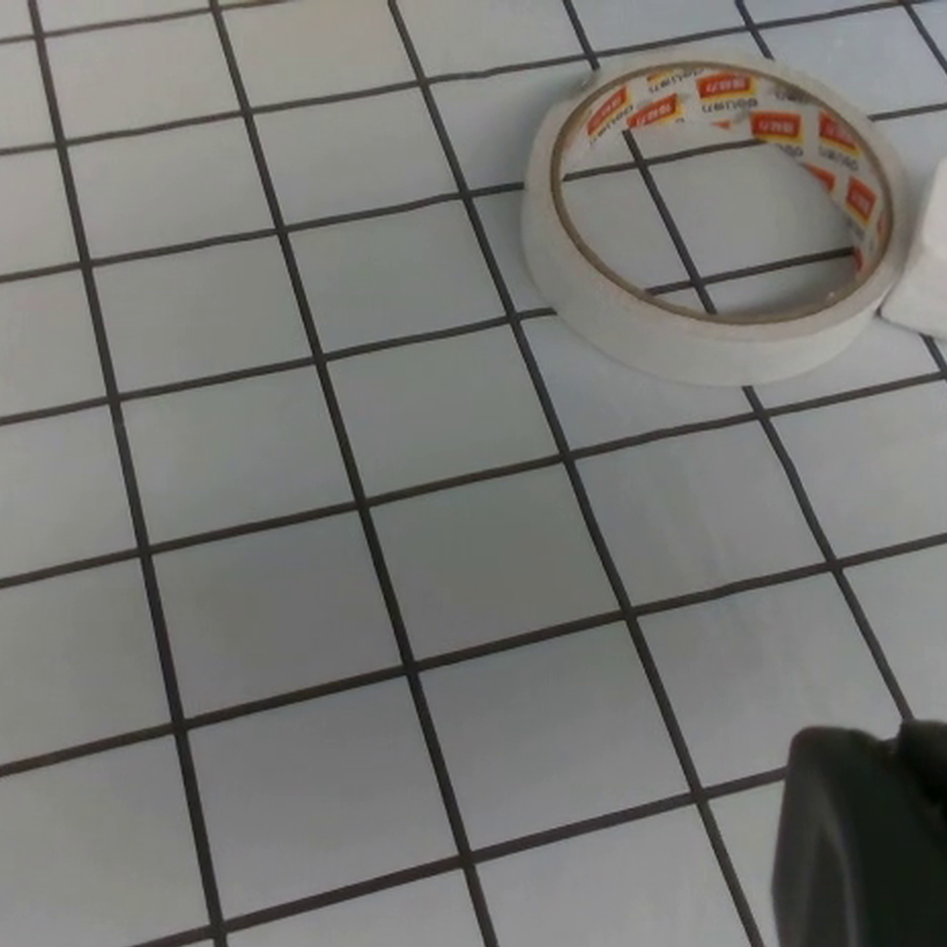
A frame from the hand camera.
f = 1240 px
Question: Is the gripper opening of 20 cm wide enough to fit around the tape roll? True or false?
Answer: true

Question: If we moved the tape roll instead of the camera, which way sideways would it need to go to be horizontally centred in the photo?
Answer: left

